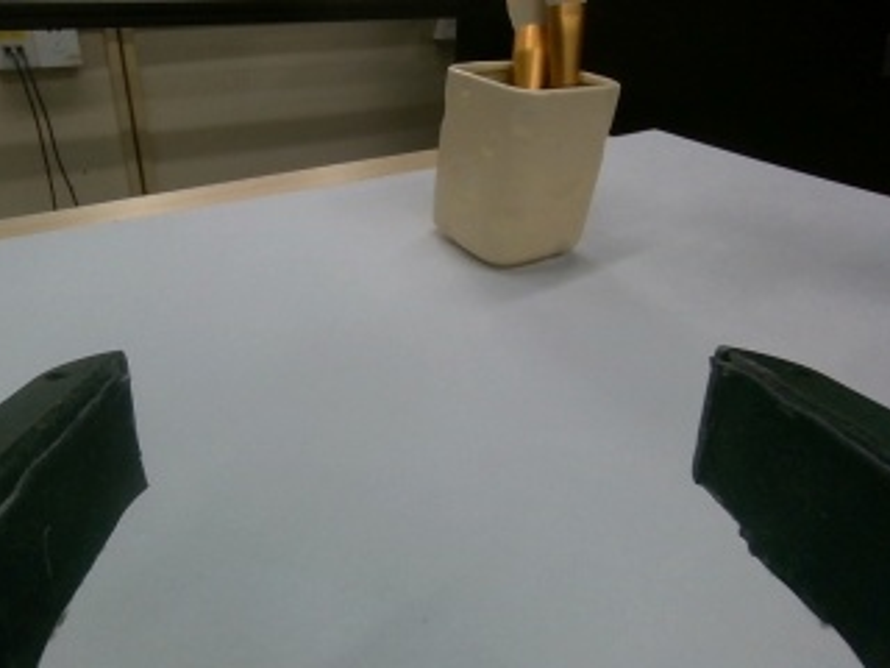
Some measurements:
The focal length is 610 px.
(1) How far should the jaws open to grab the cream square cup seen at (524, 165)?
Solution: About 0.096 m across.
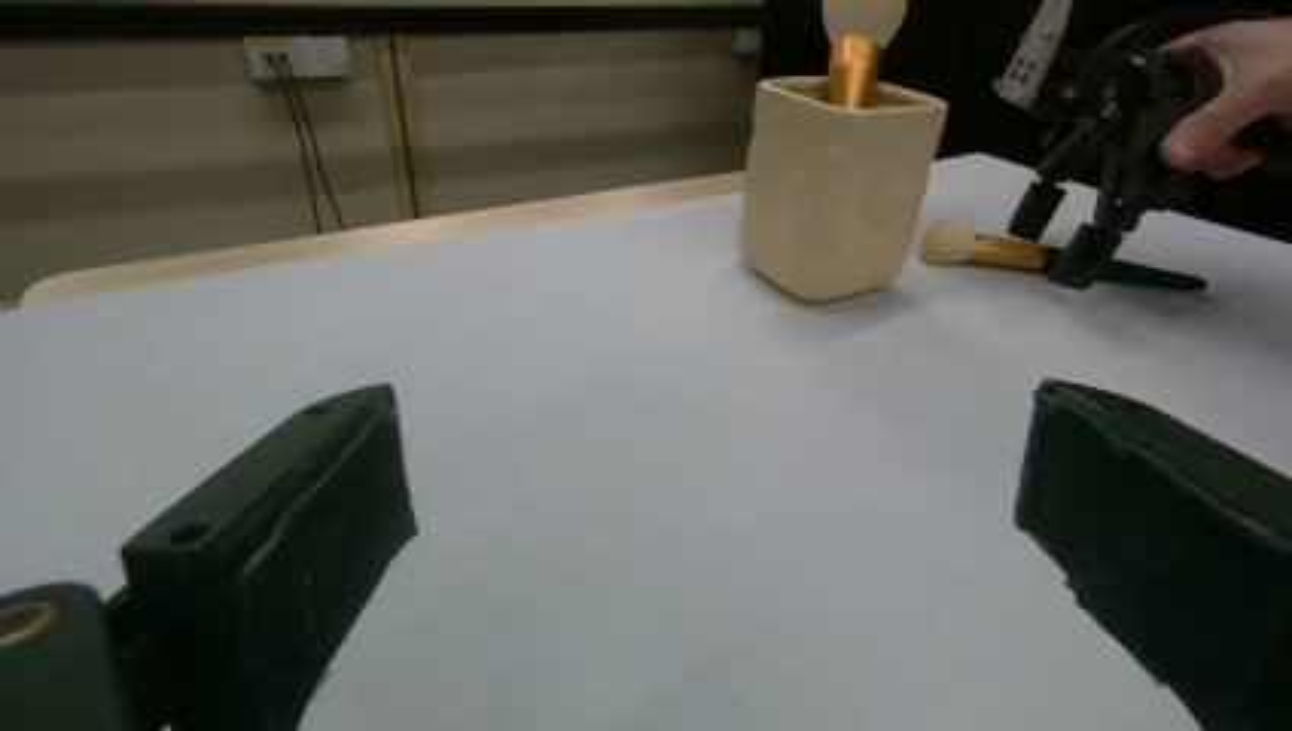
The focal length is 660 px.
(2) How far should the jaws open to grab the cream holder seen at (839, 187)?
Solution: About 0.099 m across.
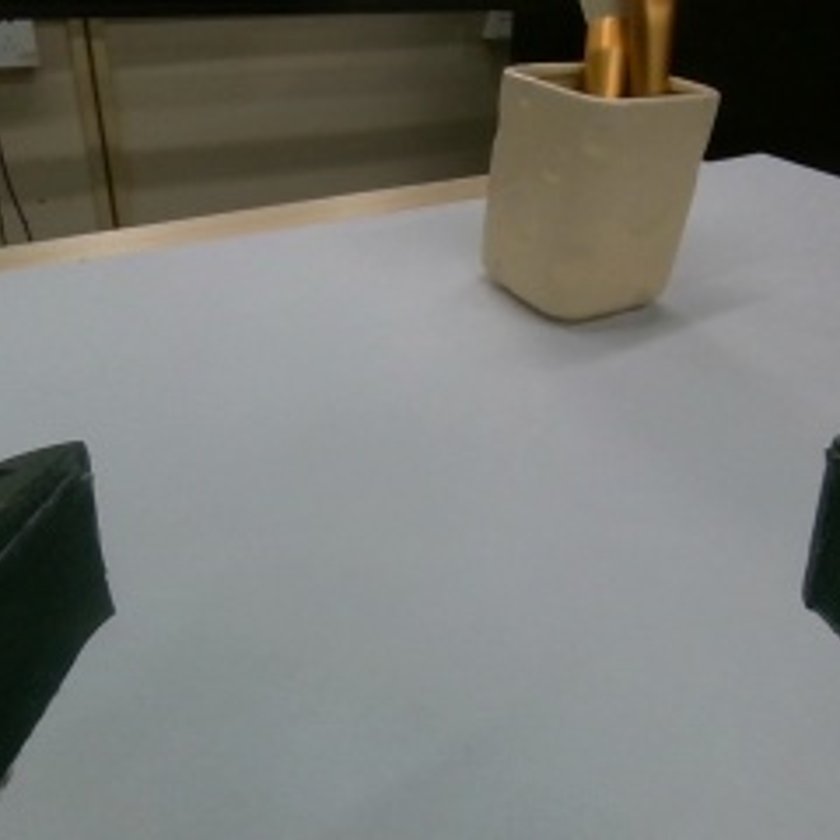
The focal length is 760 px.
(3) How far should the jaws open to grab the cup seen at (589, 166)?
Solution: About 0.096 m across.
